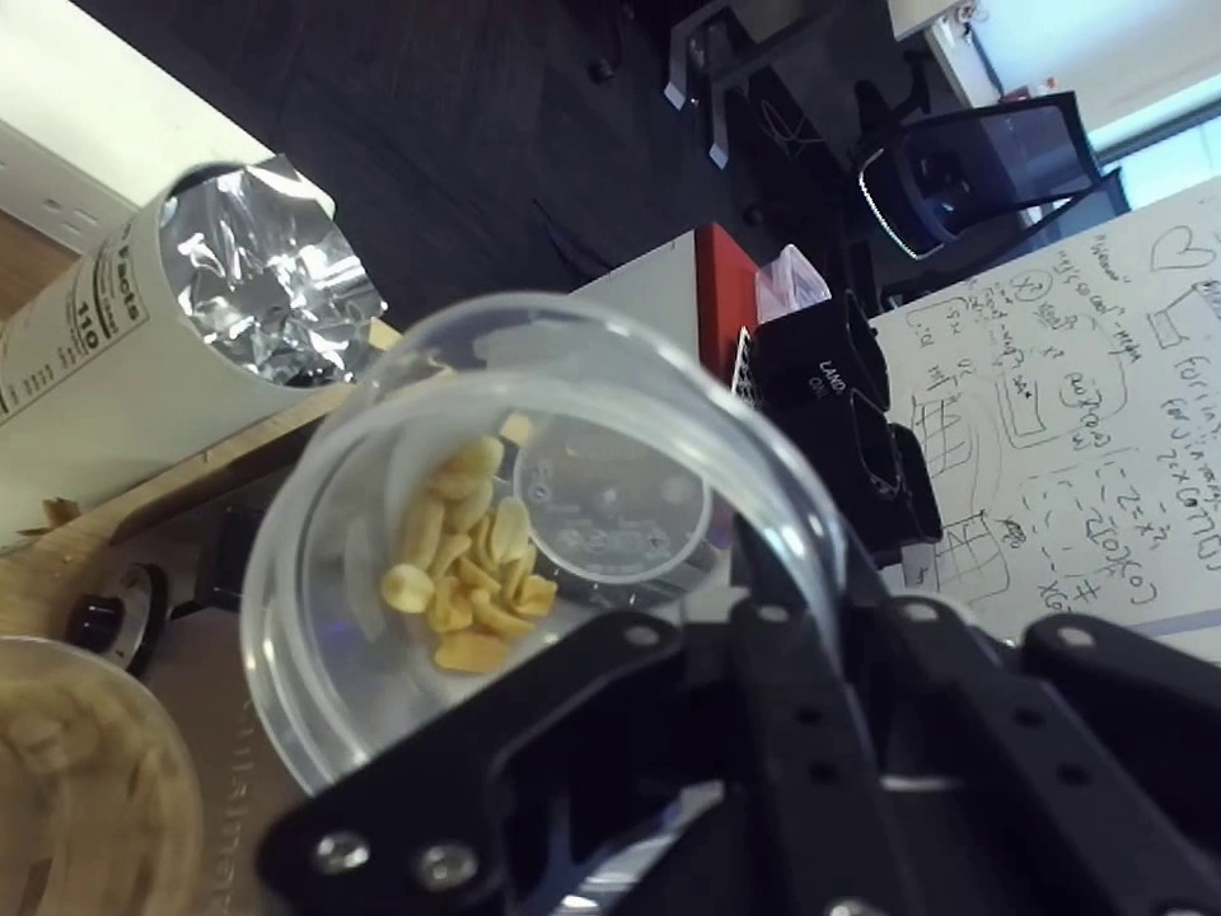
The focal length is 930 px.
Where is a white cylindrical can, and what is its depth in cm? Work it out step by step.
Pixel: (96, 392)
Edges: (7, 322), (125, 490)
Apparent size = √((125 − 7)² + (490 − 322)²) = 205 px
Real size ≈ 6.0 cm
Distance = focal length × real size / apparent size = 930 × 6.0 / 205 = 27.2 cm
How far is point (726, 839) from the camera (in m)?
0.088
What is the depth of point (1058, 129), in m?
3.235
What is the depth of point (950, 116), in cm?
329.1
